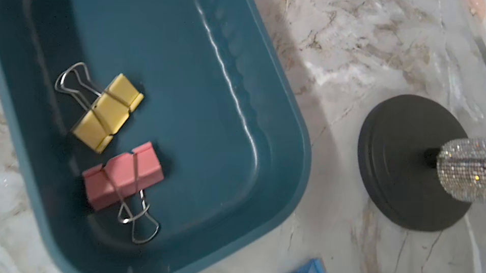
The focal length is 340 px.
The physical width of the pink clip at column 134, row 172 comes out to 2.7 centimeters.
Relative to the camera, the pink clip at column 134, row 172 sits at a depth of 23.8 centimeters.
